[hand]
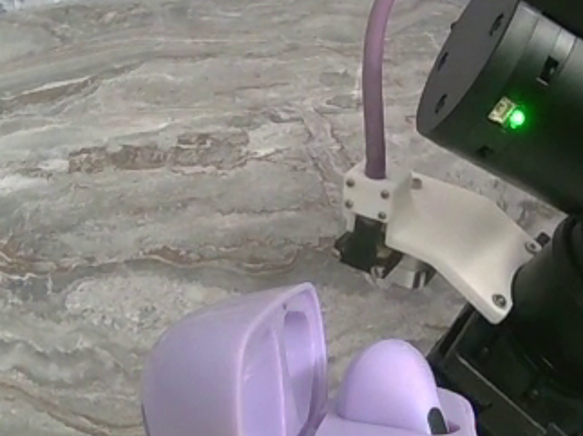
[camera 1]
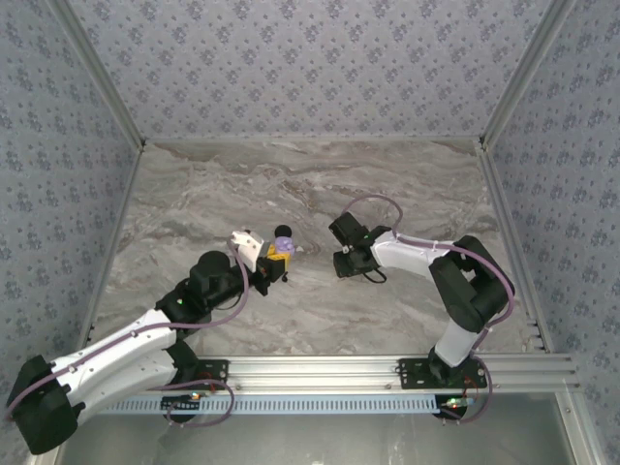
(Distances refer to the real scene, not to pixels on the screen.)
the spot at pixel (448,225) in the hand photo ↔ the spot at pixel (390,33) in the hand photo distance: 46.0 centimeters
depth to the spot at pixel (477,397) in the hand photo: 23.3 centimeters
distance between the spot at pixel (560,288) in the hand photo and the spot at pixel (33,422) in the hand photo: 22.9 centimeters
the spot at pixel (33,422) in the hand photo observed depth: 31.4 centimeters
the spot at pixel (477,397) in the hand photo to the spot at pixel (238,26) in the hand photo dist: 47.2 centimeters
